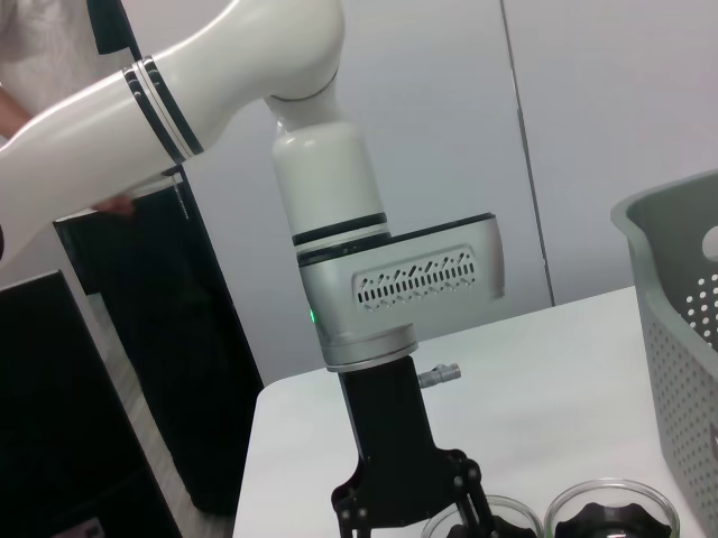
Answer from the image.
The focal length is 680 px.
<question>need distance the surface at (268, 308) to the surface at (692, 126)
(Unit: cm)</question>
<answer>Approximately 54.3 cm.</answer>
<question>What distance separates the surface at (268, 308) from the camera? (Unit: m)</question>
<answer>The camera is 0.888 m from the surface at (268, 308).</answer>
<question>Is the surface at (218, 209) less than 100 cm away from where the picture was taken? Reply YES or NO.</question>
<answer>YES</answer>
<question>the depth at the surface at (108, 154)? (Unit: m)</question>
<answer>The camera is 0.338 m from the surface at (108, 154).</answer>
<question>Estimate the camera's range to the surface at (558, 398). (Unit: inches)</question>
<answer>Roughly 23.2 in.</answer>
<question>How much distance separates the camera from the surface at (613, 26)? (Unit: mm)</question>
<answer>The depth is 705 mm.</answer>
